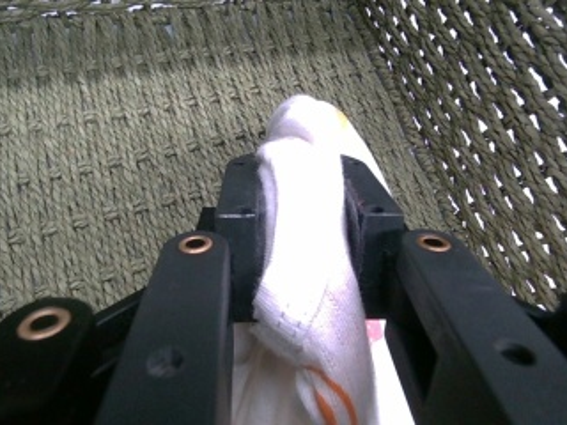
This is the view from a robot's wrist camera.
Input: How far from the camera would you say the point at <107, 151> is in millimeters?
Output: 180 mm
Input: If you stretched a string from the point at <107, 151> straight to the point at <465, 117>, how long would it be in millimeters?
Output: 171 mm
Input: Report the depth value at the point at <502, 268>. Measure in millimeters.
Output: 185 mm
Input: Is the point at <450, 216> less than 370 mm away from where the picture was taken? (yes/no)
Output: Yes
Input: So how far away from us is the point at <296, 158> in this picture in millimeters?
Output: 102 mm
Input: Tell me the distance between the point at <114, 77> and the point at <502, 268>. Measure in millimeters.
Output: 213 mm
